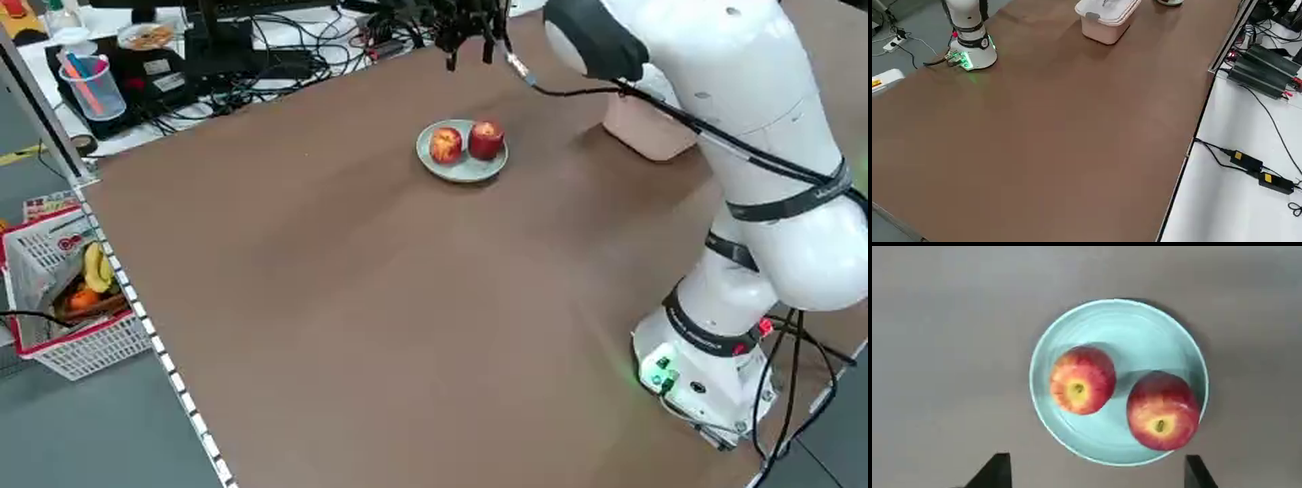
Robot, is the plate located at (x=1118, y=445) under 0.1 m from your finger tips?
a) No
b) Yes
a
